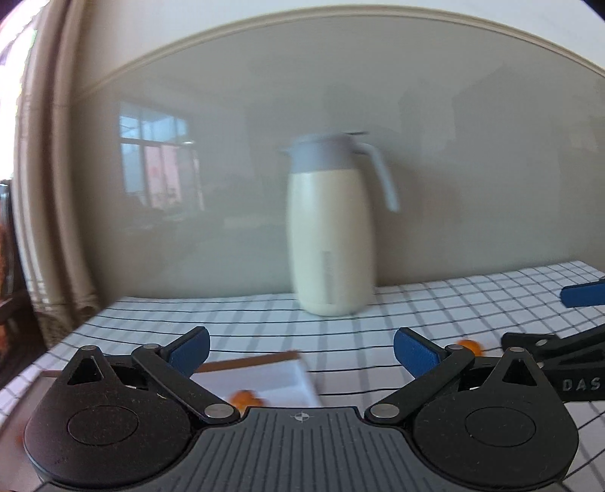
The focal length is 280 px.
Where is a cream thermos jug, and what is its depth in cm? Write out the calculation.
Position in the image: (331, 234)
Edges: (342, 132), (344, 314)
Apparent span = √((344 − 342)² + (314 − 132)²) = 182 px
Real span ≈ 26.9 cm
Depth = focal length × real span / apparent span = 280 × 26.9 / 182 = 41.4 cm
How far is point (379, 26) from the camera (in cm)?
39.6
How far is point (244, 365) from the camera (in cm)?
26.4
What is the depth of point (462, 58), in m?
0.39
